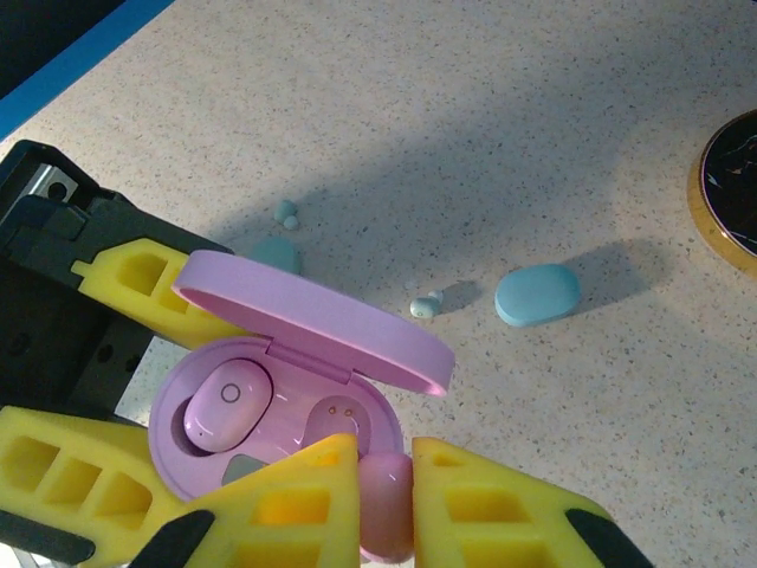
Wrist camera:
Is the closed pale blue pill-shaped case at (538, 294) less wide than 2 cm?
No.
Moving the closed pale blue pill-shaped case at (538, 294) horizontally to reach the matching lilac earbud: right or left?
Left.
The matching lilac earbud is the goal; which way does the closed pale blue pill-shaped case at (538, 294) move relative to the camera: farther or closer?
Closer.
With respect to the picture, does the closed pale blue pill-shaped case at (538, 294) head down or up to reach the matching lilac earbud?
Down.
